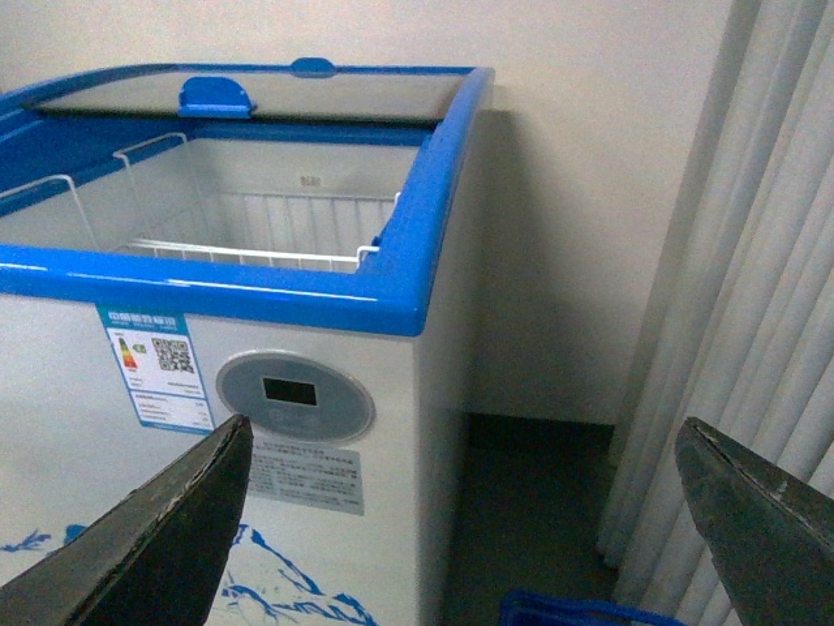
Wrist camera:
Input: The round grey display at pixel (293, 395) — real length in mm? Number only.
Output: 105
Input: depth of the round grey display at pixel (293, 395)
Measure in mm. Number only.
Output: 357
